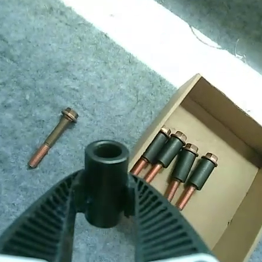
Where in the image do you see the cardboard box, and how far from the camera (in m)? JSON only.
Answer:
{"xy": [228, 189], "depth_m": 0.335}

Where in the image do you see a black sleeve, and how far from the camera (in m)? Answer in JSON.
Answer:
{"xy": [104, 165], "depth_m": 0.104}

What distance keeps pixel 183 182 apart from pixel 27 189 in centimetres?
17.6

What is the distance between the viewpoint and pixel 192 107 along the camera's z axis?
1.127ft

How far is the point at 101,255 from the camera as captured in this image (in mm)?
285

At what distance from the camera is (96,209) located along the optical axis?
0.374 feet

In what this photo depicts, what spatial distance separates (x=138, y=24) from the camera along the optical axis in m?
0.348

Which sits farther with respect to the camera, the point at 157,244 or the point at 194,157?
the point at 194,157

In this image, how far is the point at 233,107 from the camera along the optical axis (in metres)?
0.309

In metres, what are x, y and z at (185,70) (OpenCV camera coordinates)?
(0.071, -0.079, 0.353)

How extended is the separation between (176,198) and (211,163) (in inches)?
2.29

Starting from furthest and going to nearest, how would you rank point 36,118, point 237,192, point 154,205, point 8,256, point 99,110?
1. point 237,192
2. point 99,110
3. point 36,118
4. point 154,205
5. point 8,256

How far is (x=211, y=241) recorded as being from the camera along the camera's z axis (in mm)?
318

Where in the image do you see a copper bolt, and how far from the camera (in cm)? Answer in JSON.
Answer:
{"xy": [52, 138], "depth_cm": 28.7}

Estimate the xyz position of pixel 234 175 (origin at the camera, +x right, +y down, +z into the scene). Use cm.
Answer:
(12.8, 5.6, 34.0)

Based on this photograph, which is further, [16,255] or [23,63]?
[23,63]

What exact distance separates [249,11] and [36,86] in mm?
320

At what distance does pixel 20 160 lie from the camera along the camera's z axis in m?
0.282

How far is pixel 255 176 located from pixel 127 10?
0.882 feet

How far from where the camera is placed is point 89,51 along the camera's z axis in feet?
1.063
